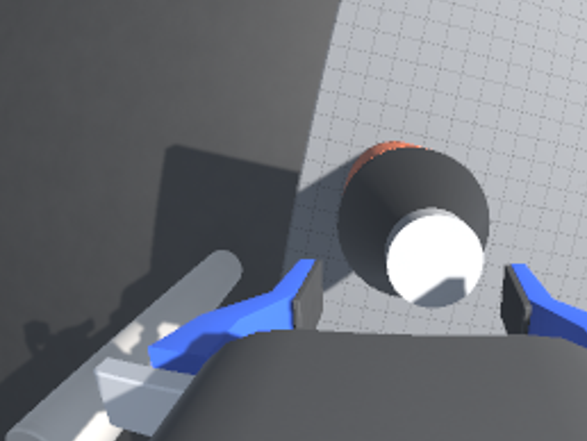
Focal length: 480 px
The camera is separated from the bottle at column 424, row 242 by 14 cm.
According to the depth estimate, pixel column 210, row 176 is 111 cm from the camera.
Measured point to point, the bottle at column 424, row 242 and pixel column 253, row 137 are 96 cm apart.
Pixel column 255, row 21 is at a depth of 103 cm.
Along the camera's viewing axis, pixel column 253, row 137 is 108 cm out.
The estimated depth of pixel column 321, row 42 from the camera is 101 cm.
